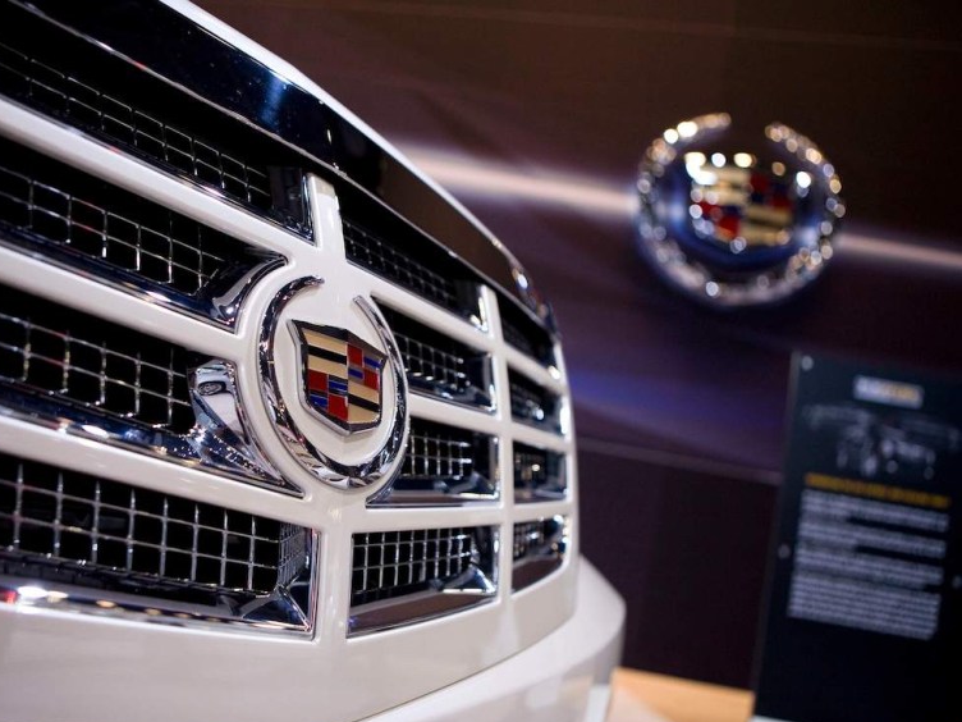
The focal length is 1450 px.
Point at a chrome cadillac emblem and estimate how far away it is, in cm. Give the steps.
Pixel: (333, 384)
Edge pixels: (302, 279), (366, 487)
Size in the image = √((366 − 302)² + (487 − 279)²) = 218 px
Real size ≈ 16.4 cm
Distance from the camera = focal length × real size / size in the image = 1450 × 16.4 / 218 = 109.1 cm
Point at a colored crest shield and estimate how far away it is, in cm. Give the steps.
Pixel: (340, 377)
Edge pixels: (308, 323), (369, 429)
Size in the image = √((369 − 308)² + (429 − 323)²) = 122 px
Real size ≈ 9.2 cm
Distance from the camera = focal length × real size / size in the image = 1450 × 9.2 / 122 = 109.3 cm
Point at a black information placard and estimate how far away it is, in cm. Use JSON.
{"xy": [866, 556], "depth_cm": 330.1}
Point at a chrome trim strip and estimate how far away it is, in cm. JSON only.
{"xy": [111, 603], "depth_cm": 96.2}
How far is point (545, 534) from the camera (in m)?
1.621
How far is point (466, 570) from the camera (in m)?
1.373
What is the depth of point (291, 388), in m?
1.059
